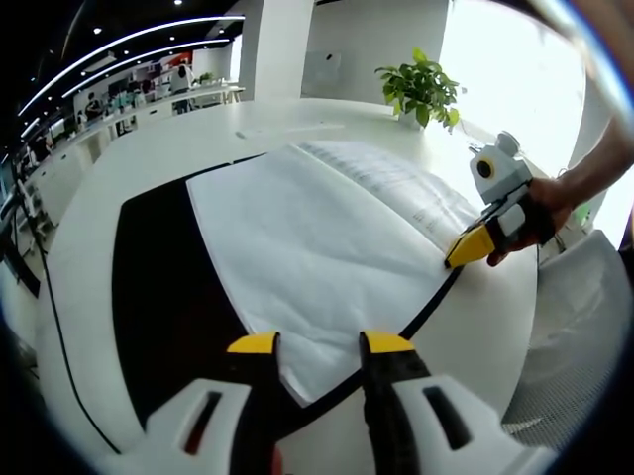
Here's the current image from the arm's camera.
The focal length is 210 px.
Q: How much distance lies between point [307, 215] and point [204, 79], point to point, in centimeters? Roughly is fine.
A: It comes to 543 cm.
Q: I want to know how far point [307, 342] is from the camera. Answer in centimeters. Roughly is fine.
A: About 12 cm from the camera.
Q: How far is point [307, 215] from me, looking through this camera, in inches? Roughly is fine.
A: The camera is 8 in from point [307, 215].
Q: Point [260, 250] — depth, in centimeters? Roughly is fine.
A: 17 cm from the camera.
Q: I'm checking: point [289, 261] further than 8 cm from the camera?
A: Yes.
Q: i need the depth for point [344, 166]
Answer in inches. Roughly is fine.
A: That's 11 in.
